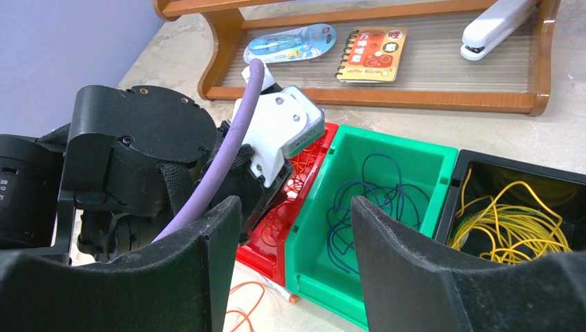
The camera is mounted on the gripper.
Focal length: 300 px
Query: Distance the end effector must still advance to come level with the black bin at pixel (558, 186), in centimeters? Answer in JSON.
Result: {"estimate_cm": 6}
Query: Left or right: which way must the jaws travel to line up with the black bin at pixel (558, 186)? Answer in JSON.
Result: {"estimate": "right"}
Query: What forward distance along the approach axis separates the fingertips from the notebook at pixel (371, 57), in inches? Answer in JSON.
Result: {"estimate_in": 12}
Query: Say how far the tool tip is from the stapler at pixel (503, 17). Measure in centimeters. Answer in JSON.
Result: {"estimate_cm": 37}
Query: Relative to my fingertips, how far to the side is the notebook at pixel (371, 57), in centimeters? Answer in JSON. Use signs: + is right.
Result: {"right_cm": 11}
